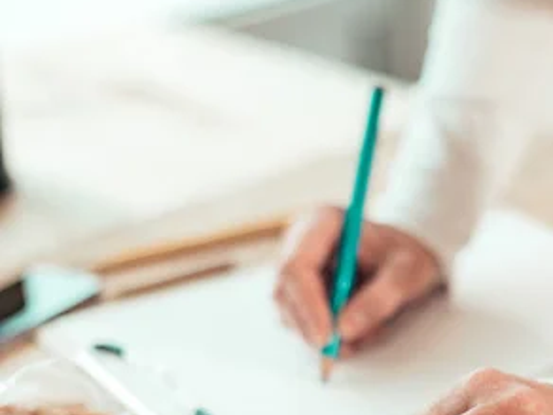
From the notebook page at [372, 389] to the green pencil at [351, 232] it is 97 millimetres.
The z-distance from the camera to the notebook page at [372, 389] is 915 millimetres.
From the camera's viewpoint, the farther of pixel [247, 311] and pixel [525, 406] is pixel [247, 311].
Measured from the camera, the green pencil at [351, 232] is 964 millimetres away.
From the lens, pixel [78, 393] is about 902 millimetres away.
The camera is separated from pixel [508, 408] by 811 millimetres.
